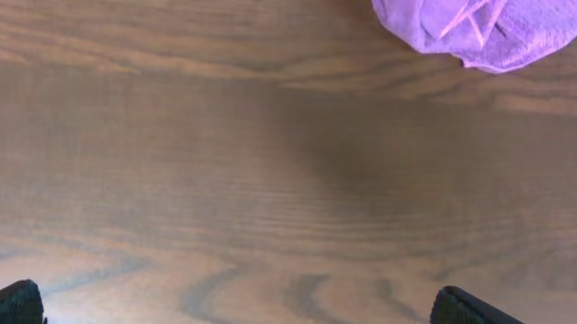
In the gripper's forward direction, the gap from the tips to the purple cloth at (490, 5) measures 36 cm.
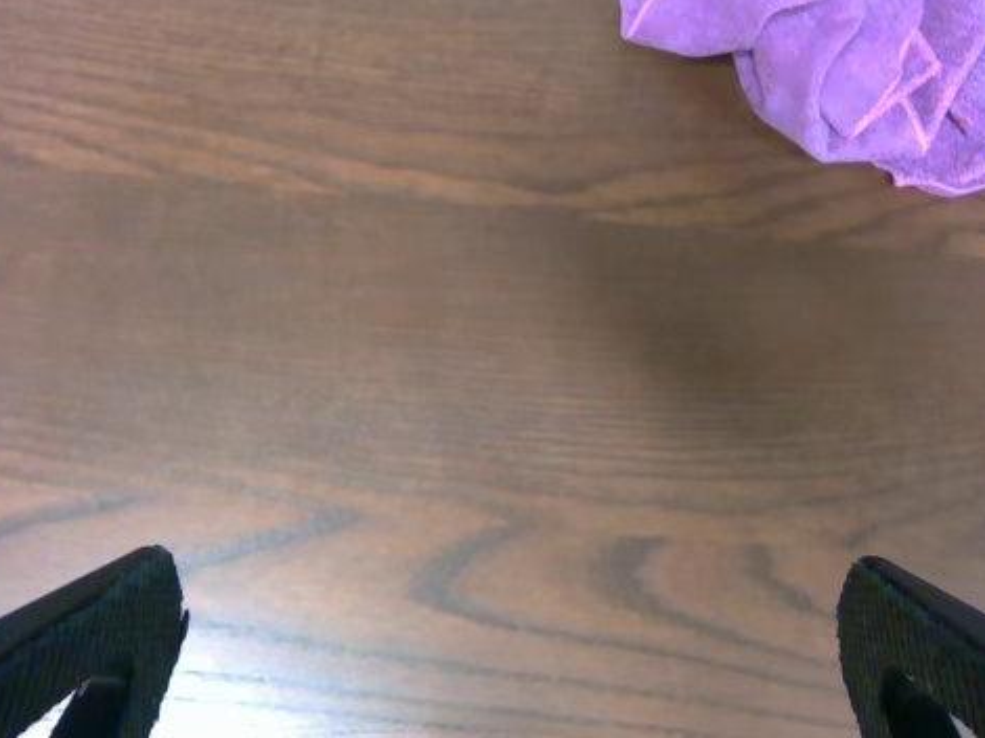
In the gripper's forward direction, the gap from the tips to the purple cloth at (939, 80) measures 36 cm.
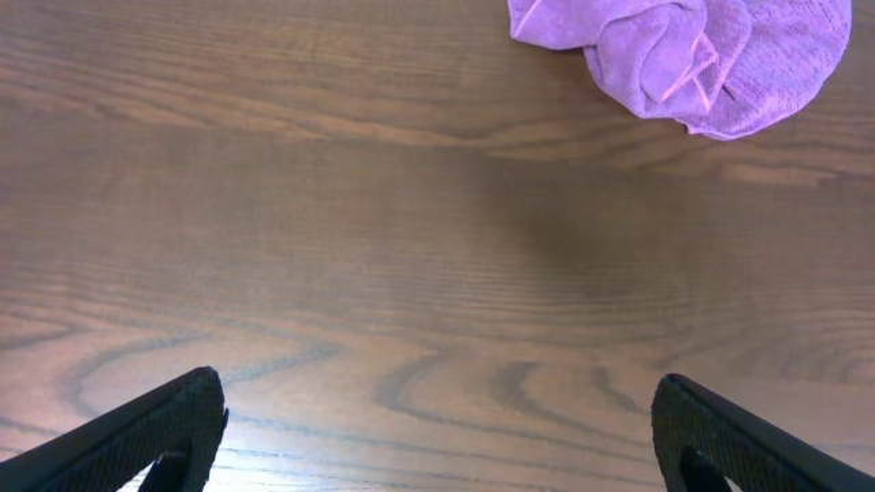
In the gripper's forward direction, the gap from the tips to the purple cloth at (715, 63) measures 36 cm.
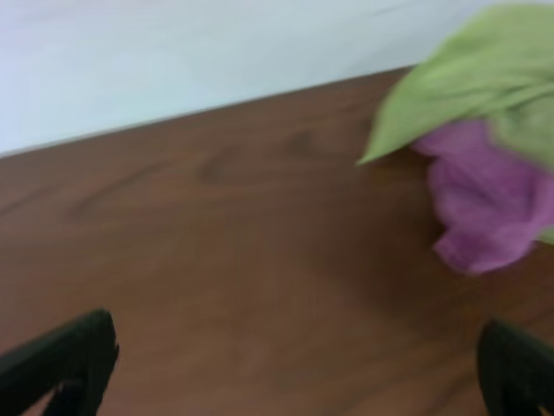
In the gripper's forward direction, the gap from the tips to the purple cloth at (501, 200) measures 17 cm.
